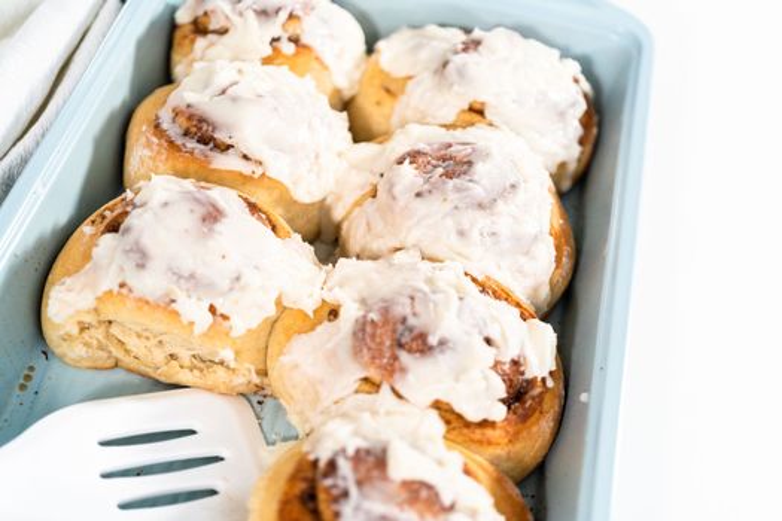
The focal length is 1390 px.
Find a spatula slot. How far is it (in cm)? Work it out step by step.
Location: (163, 468)
Edges: (100, 475), (224, 459)
Size in pixels = sqrt((224 - 100)^2 + (475 - 459)^2) = 125 px
Real size ≈ 4.1 cm
Distance from the camera = focal length * real size / size in pixels = 1390 * 4.1 / 125 = 45.6 cm
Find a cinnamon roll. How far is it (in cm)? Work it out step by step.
Location: (425, 356)
Edges: (282, 314), (562, 392)
Size in pixels = sqrt((562 - 282)^2 + (392 - 314)^2) = 291 px
Real size ≈ 8.9 cm
Distance from the camera = focal length * real size / size in pixels = 1390 * 8.9 / 291 = 42.5 cm
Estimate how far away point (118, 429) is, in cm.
44.2
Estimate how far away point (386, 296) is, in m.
0.43
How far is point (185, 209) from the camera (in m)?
0.44
